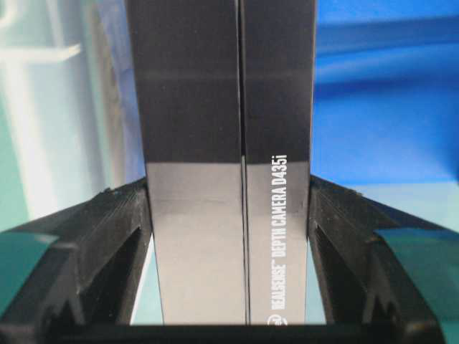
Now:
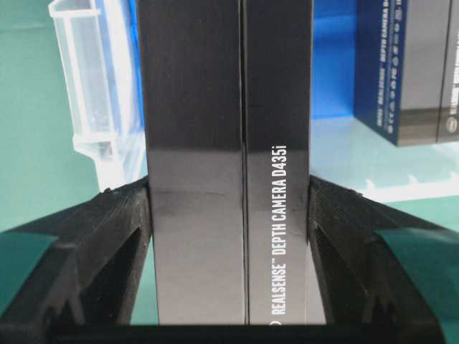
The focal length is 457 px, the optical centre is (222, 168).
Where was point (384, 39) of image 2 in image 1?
out of view
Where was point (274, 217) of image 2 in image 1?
moved
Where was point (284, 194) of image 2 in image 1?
moved
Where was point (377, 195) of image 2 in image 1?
out of view
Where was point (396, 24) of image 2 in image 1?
out of view
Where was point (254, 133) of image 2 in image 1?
moved
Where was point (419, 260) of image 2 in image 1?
on the gripper
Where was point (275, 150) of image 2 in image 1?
moved
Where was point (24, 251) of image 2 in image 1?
on the gripper
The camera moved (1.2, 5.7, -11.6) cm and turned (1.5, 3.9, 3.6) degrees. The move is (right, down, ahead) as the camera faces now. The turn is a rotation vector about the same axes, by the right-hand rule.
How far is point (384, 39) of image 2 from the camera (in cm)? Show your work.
Same point in image 1: out of view, so can't triangulate
Depth by eye ≈ 34.3 cm
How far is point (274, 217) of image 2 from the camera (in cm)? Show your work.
Same point in image 1: it moved, so can't triangulate
Depth by eye ≈ 15.4 cm
